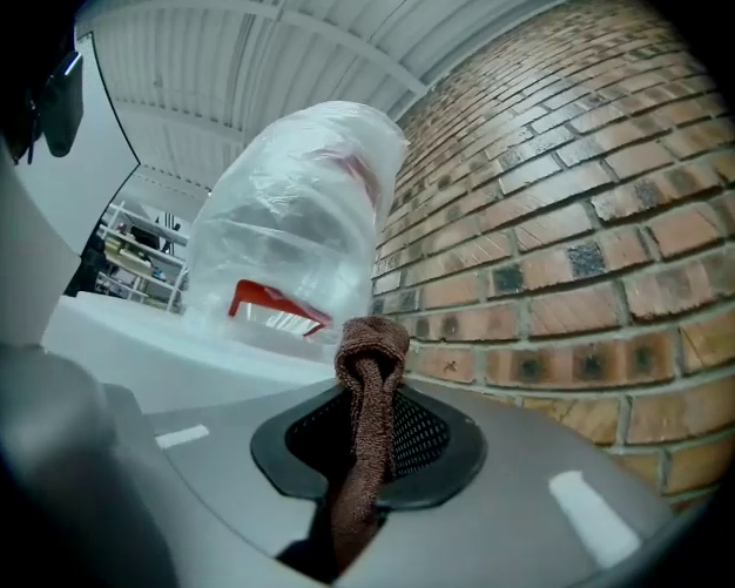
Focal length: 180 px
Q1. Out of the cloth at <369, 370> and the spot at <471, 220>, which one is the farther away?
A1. The spot at <471, 220> is more distant.

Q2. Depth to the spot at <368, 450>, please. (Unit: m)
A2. Approximately 0.07 m.

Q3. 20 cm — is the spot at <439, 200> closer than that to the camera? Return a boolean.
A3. false

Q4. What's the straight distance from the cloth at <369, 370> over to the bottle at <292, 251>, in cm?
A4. approx 11 cm

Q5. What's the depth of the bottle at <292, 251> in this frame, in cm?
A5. Somewhere near 14 cm.

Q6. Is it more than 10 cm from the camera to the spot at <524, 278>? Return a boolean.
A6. true

